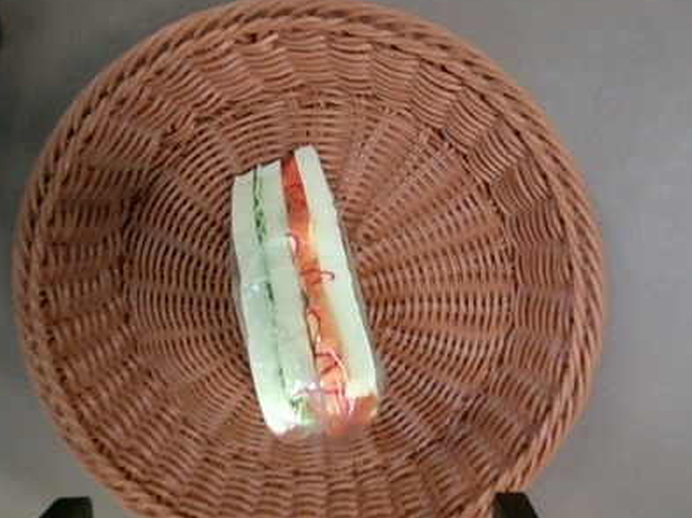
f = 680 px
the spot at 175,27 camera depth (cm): 32
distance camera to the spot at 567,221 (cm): 32
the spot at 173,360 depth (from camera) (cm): 39
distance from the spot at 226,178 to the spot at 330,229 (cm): 9
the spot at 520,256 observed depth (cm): 36
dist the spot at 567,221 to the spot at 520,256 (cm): 5
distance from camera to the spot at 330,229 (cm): 32
